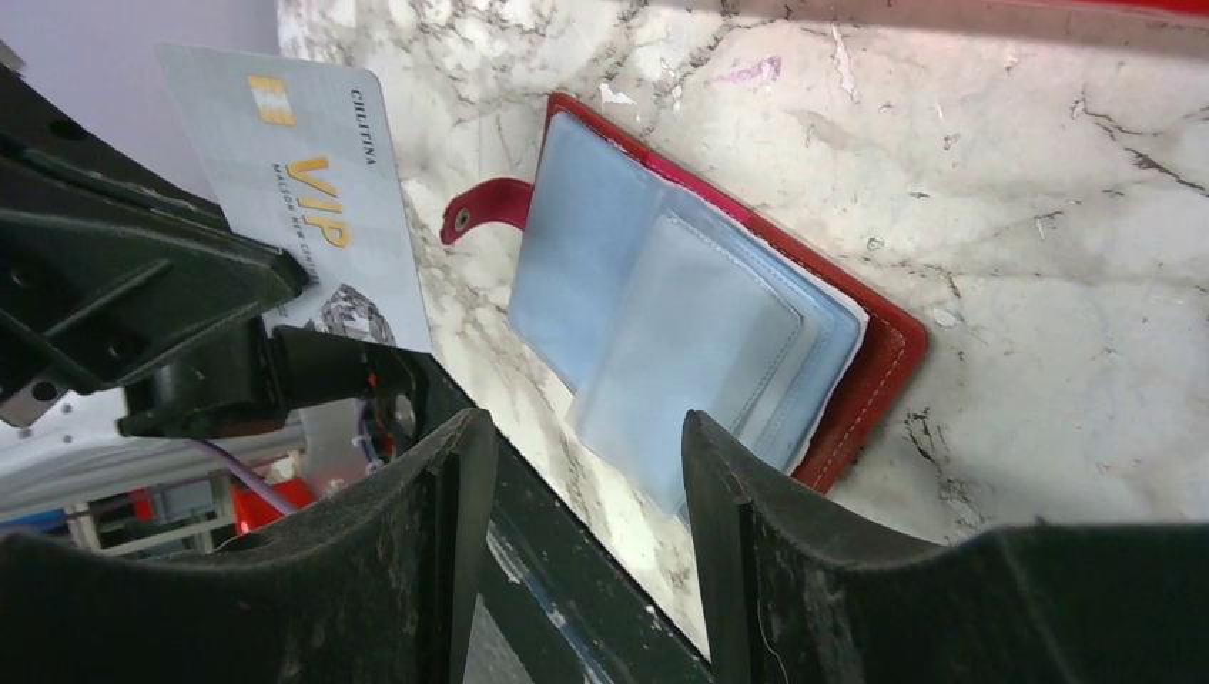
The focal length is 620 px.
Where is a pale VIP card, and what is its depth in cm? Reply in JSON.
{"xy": [283, 114], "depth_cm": 14.0}
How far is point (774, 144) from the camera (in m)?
0.16
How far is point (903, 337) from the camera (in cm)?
14.0
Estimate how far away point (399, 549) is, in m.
0.08
